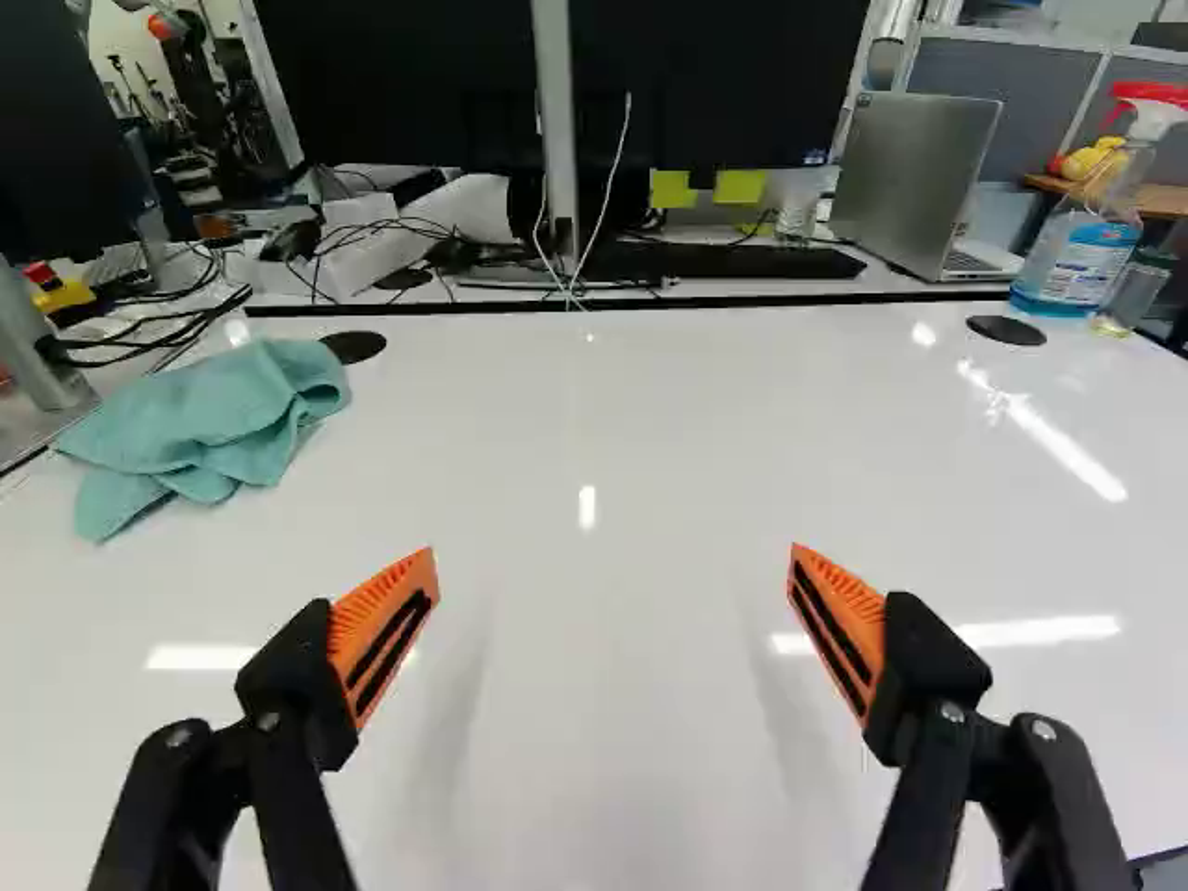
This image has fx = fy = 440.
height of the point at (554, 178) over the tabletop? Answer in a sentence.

Its height is 14.1cm.

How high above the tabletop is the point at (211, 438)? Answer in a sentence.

Its height is 3.5cm.

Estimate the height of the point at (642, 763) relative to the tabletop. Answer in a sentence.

It's 0.0cm up.

